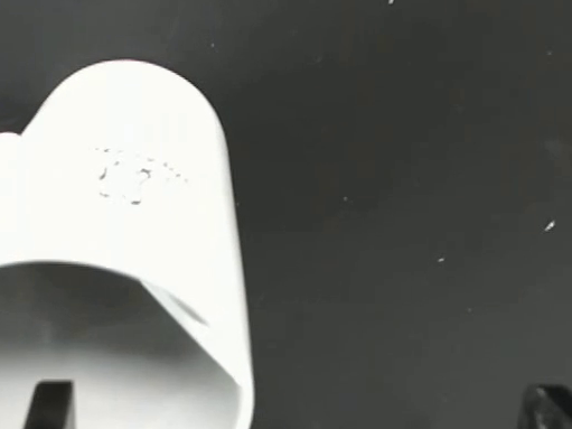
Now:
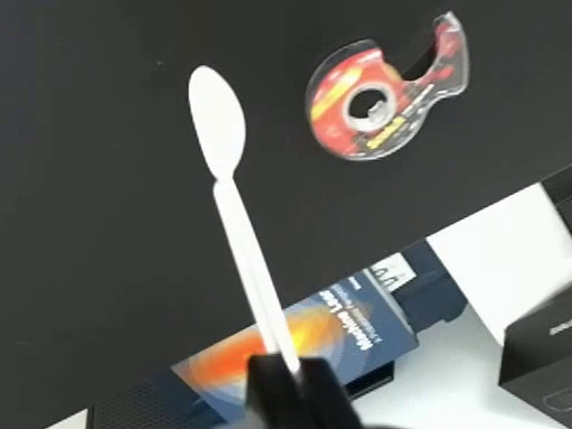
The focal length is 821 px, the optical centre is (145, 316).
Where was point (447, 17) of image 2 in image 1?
out of view
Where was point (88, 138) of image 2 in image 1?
out of view
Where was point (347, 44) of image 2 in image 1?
out of view
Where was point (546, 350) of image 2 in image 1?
out of view
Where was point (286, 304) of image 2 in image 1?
out of view
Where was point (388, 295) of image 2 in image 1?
out of view
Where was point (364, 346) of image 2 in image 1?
out of view
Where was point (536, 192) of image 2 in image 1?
out of view
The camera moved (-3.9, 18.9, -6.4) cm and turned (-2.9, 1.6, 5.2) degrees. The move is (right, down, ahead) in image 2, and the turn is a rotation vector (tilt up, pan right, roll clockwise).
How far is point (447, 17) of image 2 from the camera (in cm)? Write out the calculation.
In image 1: out of view, so can't triangulate
Depth by eye ≈ 44.1 cm
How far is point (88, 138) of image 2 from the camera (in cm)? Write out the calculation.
In image 1: out of view, so can't triangulate
Depth by eye ≈ 49.4 cm
